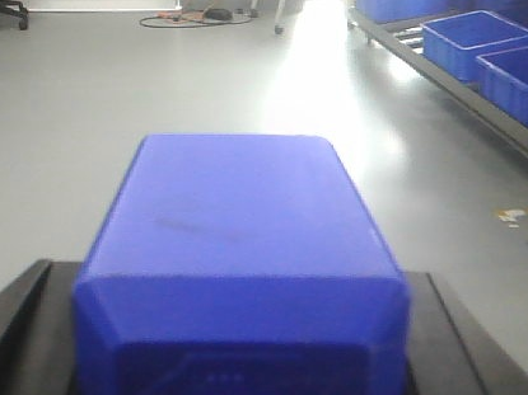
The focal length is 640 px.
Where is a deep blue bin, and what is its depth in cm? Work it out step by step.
Position in the image: (241, 294)
Opposite edges: (74, 320), (406, 320)
Size in pixels = 406 - 74 = 332 px
Actual size ≈ 4.2 cm
Distance = focal length · actual size / size in pixels = 640 · 4.2 / 332 = 8.1 cm
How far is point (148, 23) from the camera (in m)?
4.11
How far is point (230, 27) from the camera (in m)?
4.03
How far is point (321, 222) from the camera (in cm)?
9.5
